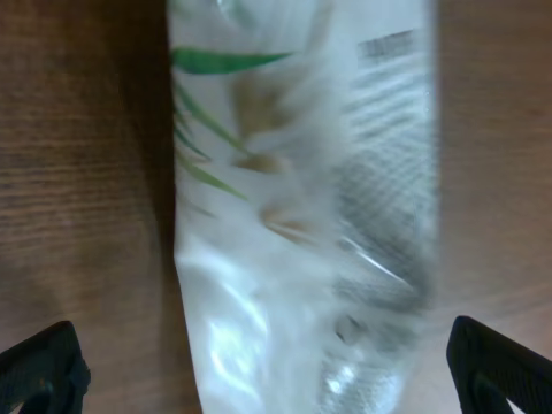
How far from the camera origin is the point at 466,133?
13.1 centimetres

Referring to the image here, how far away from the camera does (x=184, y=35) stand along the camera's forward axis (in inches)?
3.08

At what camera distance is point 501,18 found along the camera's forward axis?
0.378ft

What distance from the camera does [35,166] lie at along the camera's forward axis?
0.261 feet

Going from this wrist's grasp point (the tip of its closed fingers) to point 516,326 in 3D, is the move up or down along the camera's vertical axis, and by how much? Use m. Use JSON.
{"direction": "down", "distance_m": 0.035}

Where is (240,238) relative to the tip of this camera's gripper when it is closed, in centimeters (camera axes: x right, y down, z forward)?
(-0.6, -2.5, 0.7)

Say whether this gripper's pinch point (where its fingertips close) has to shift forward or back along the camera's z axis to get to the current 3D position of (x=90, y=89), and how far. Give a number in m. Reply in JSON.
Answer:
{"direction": "back", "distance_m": 0.017}

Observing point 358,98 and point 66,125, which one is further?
point 358,98

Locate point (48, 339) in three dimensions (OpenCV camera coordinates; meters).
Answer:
(-0.050, 0.029, 0.080)

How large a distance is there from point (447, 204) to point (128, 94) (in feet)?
0.389

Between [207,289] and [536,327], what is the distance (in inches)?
8.90

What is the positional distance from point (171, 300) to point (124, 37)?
2.81 inches

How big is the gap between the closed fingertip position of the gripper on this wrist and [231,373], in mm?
30

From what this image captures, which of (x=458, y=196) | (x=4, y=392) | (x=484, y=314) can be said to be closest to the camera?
(x=4, y=392)

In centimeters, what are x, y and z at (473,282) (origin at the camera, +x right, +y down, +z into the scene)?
(9.2, 3.5, 17.6)

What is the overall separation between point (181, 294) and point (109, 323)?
2.1cm

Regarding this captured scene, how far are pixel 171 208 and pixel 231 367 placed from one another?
54 millimetres

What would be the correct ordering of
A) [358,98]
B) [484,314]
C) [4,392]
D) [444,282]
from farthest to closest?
[484,314] → [444,282] → [358,98] → [4,392]

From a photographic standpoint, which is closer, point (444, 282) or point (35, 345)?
point (35, 345)

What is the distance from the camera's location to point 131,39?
3.03 inches

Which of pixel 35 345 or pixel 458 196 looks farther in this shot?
pixel 458 196

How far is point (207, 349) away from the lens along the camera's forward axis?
111 millimetres

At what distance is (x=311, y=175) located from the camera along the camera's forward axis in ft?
0.339

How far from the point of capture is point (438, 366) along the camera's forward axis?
19.9cm

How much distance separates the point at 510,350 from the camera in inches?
3.03

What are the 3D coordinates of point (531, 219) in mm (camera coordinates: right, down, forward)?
(118, 6, 173)
